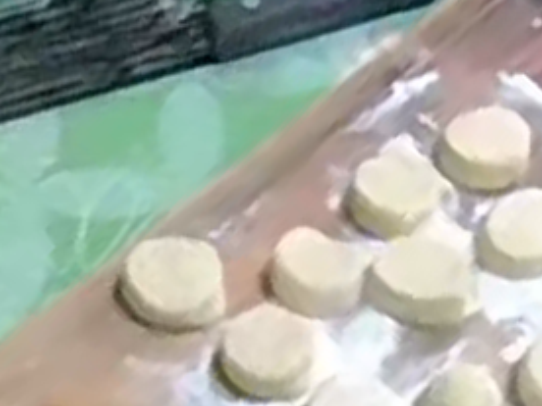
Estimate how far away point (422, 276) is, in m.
0.547
